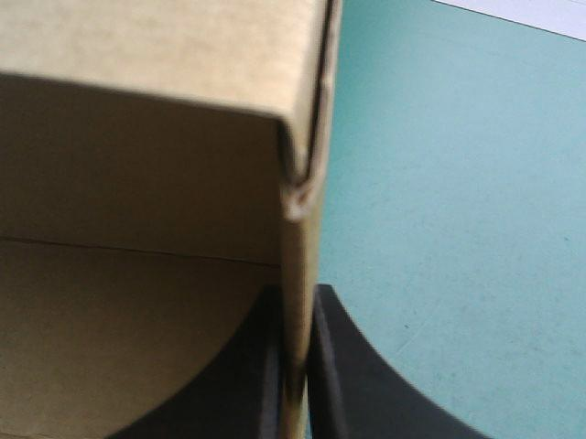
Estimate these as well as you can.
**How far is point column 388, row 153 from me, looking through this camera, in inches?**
I'd estimate 12.4 inches.

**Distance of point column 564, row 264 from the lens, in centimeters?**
The camera is 27.1 centimeters from point column 564, row 264.

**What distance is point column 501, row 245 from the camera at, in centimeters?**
The depth is 27.6 centimeters.

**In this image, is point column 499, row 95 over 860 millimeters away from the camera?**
No

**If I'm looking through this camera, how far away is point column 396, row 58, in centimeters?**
Estimated at 36.5 centimeters.

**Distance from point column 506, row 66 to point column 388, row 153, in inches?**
Estimated: 5.6 inches.

